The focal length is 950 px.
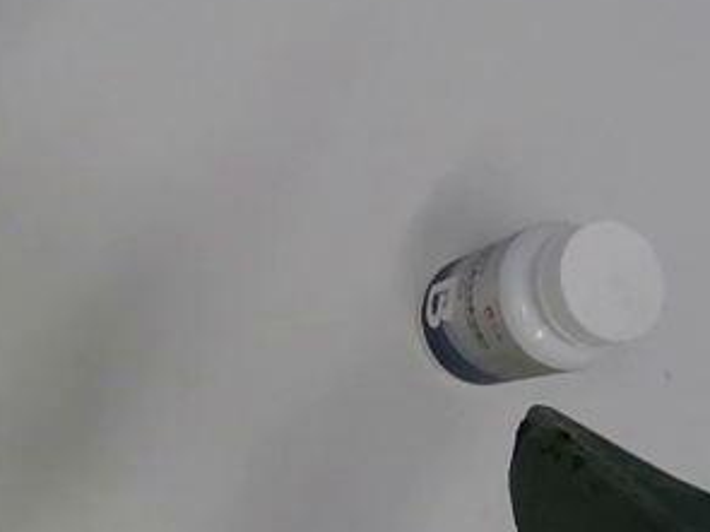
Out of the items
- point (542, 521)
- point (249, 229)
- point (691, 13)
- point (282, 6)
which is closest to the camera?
point (542, 521)

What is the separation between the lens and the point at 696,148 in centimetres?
43.7

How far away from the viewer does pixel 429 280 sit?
37.2 cm

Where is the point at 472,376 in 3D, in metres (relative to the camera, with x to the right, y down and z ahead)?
(0.043, 0.041, 0.354)

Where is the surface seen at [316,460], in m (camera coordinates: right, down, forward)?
(-0.014, 0.071, 0.339)

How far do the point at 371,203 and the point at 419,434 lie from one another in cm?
9.0

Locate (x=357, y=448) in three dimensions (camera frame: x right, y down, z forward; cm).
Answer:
(0.0, 6.7, 34.6)

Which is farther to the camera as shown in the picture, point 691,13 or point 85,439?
point 691,13

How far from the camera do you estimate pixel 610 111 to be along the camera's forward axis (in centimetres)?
42.3

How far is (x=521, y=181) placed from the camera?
1.303ft

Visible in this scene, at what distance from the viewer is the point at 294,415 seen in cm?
33.9

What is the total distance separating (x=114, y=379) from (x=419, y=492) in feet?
0.397

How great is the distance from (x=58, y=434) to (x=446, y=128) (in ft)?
0.636

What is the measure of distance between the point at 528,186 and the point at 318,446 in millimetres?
141

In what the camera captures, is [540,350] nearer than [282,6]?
Yes

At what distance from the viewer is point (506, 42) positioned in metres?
0.409

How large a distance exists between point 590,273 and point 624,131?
0.147 metres

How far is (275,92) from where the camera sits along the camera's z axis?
36.3 centimetres

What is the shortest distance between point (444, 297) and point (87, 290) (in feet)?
0.419

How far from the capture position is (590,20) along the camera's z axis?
429 millimetres

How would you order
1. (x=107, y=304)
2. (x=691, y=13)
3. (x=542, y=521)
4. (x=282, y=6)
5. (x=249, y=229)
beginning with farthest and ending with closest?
1. (x=691, y=13)
2. (x=282, y=6)
3. (x=249, y=229)
4. (x=107, y=304)
5. (x=542, y=521)

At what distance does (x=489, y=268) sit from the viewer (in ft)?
1.059

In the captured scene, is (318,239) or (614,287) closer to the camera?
(614,287)
